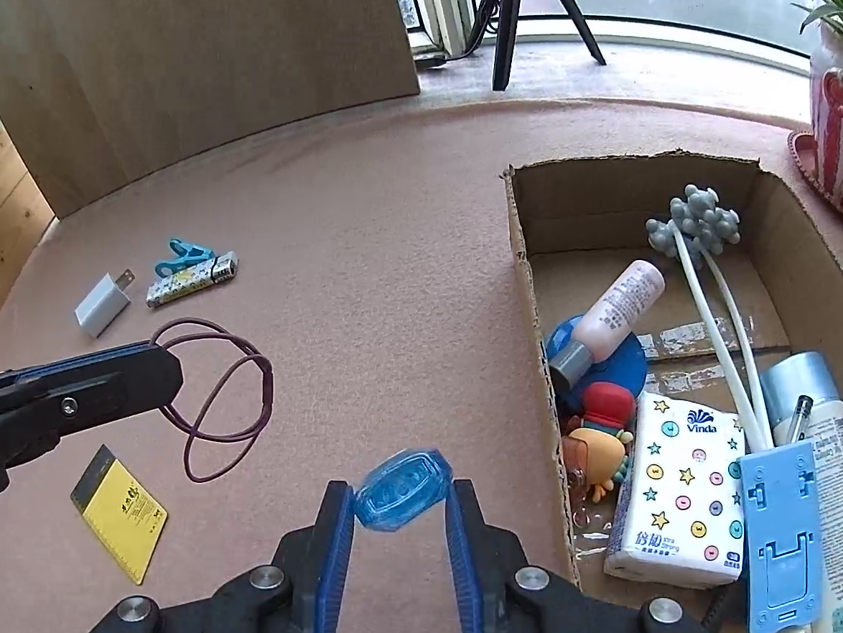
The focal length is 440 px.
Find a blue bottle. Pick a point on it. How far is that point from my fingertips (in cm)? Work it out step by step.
Where the fingertips would meet: pixel (401, 501), depth ≈ 12.9 cm
Blue bottle: pixel (405, 490), depth ≈ 10.7 cm
Forward = object depth − fingertip depth = 10.7 − 12.9 = -2.2 cm
Right of the fingertips ≈ 0.1 cm
Down from the fingertips ≈ -0.9 cm
Total distance = √(forward² + right² + down²) = √((-2.2)² + 0.1² + (-0.9)²) = 2.4 cm
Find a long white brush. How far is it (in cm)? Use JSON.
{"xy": [707, 315], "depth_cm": 16.1}
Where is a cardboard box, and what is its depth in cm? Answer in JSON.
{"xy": [529, 284], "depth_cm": 16.1}
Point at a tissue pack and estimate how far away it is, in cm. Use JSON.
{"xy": [680, 485], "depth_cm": 13.9}
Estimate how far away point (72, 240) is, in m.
0.44
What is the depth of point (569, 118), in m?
0.31
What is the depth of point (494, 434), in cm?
20.5
